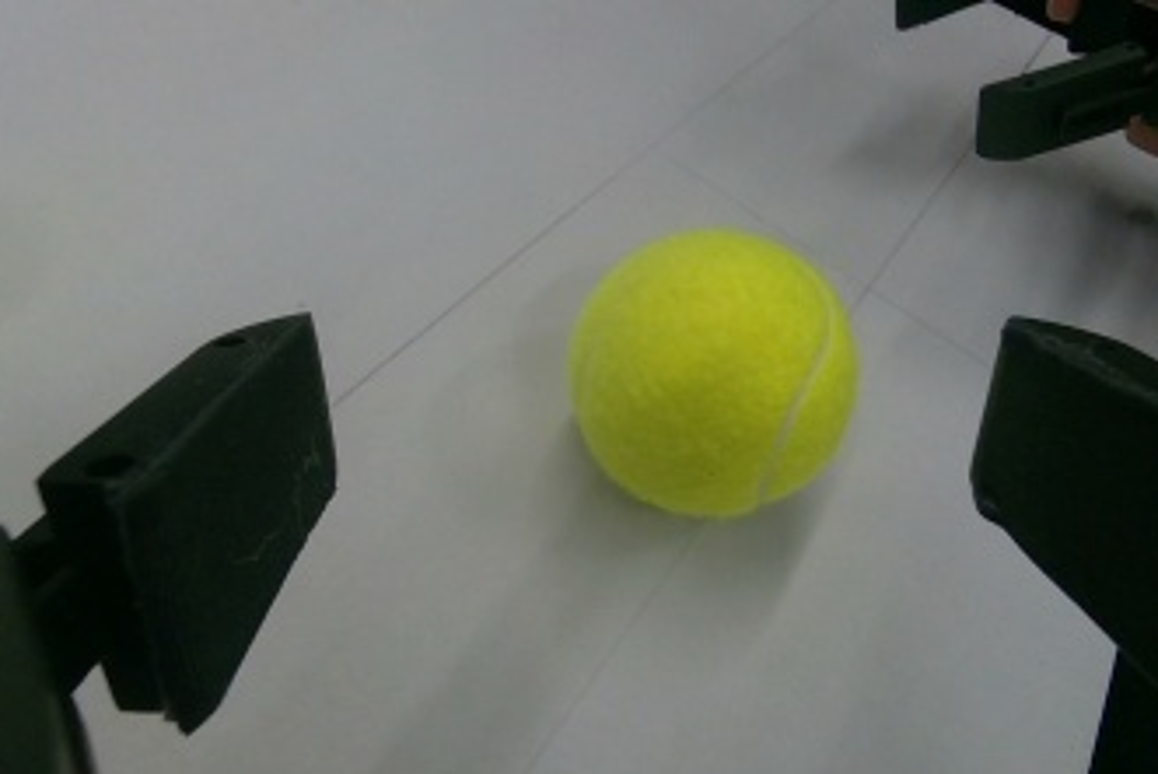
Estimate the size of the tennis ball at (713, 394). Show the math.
Real size ≈ 6.2 cm
Endpoints: (713, 232), (713, 516)
Apparent size = 516 − 232 = 284 px
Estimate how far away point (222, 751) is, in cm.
14.7
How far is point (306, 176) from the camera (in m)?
0.23
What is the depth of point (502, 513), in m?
0.19
